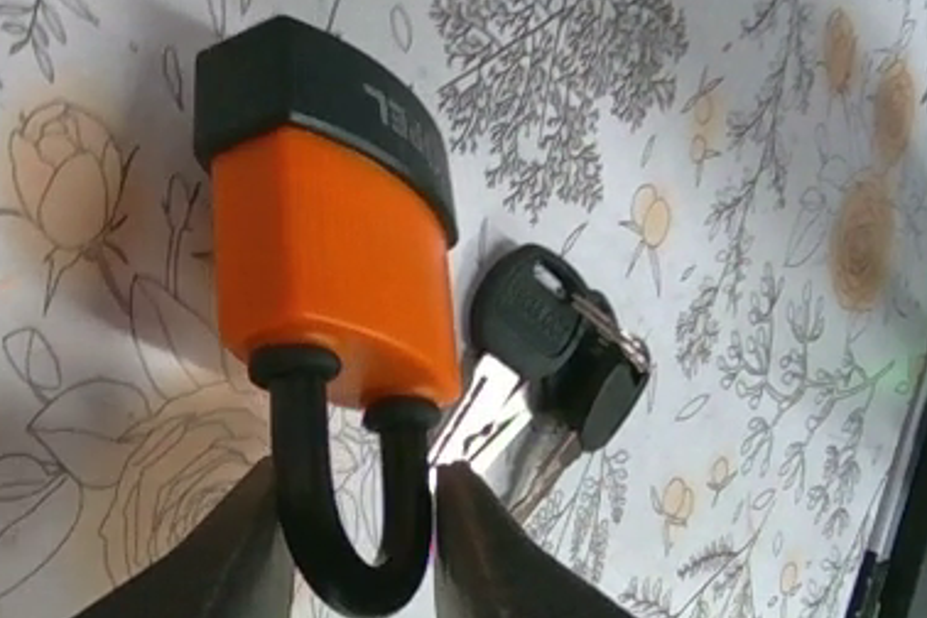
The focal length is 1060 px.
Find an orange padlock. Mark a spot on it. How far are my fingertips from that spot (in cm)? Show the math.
Where the fingertips would meet: pixel (365, 473), depth ≈ 14.9 cm
Orange padlock: pixel (320, 150), depth ≈ 13.0 cm
Ahead = object depth - fingertip depth = 13.0 - 14.9 = -1.9 cm
Right of the fingertips ≈ -0.5 cm
Down from the fingertips ≈ -4.2 cm
Distance = sqrt(ahead^2 + right^2 + down^2) = sqrt((-1.9)^2 + (-0.5)^2 + (-4.2)^2) = 4.6 cm
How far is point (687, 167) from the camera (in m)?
0.237
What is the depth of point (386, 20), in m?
0.173
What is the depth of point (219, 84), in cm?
13.4
